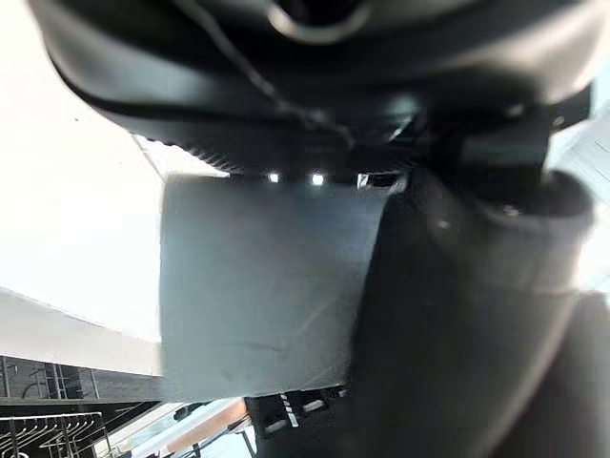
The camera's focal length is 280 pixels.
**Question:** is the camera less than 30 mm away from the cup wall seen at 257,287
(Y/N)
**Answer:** N

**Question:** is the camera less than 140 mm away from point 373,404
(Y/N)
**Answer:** Y

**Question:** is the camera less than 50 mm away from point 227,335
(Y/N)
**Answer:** N

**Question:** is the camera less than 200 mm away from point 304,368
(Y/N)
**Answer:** Y

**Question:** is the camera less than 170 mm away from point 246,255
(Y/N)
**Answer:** Y

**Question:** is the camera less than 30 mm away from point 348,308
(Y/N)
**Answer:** N

